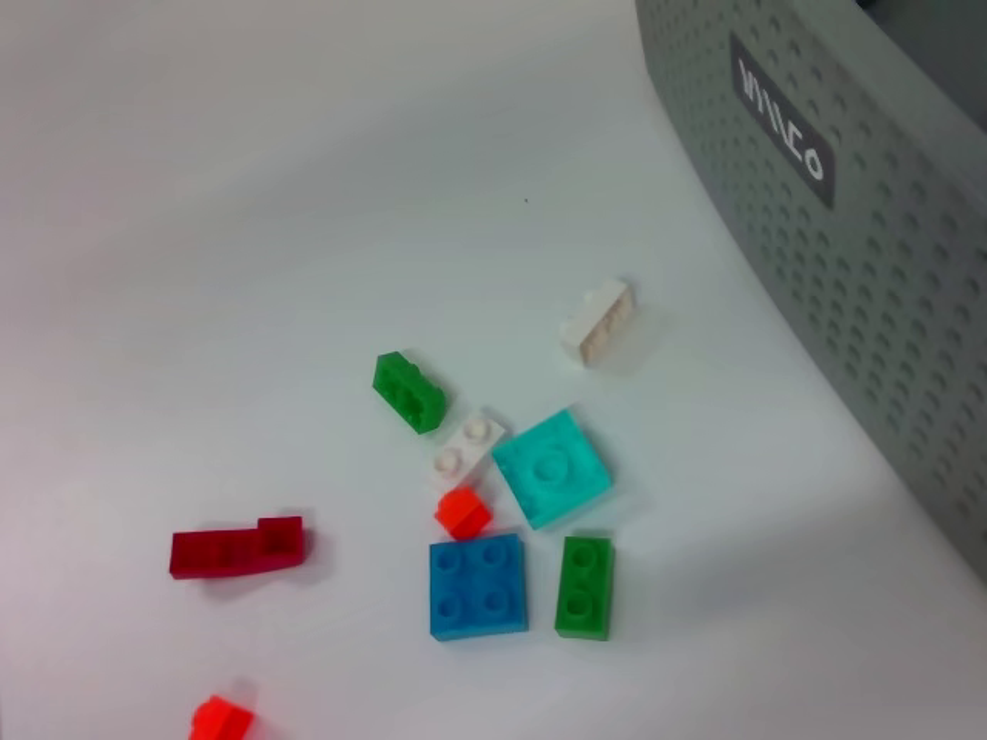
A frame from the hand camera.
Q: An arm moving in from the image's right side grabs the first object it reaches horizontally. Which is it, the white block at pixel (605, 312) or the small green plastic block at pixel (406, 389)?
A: the white block
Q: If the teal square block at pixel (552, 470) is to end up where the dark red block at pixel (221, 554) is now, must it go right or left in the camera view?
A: left
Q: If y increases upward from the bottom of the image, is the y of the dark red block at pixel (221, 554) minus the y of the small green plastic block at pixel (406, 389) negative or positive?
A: negative
